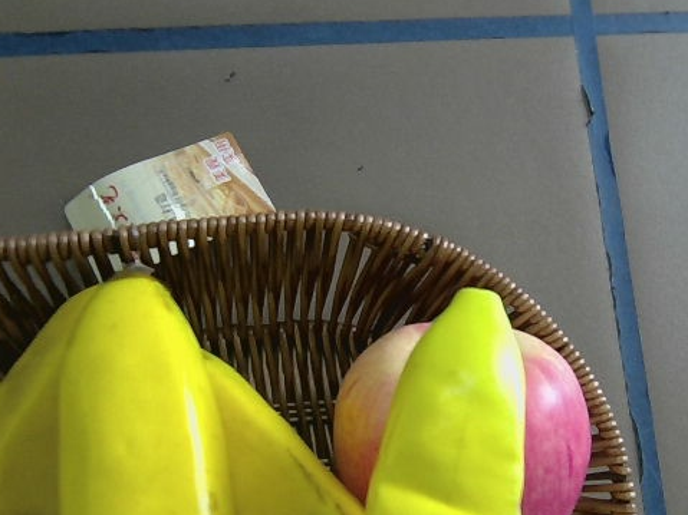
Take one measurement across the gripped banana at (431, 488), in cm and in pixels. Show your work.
Physical size ≈ 3.2 cm
Edges: (372, 479), (518, 503)
Apparent size = √((518 - 372)² + (503 - 479)²) = 148 px
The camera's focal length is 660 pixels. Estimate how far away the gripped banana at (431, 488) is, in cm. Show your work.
Distance = focal length · physical size / apparent size = 660 · 3.2 / 148 = 14.3 cm
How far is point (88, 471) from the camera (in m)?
0.153
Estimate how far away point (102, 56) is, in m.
0.267
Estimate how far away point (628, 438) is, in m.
0.287
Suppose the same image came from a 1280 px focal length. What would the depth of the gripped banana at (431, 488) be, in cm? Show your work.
Distance = focal length · physical size / apparent size = 1280 · 3.2 / 148 = 27.7 cm
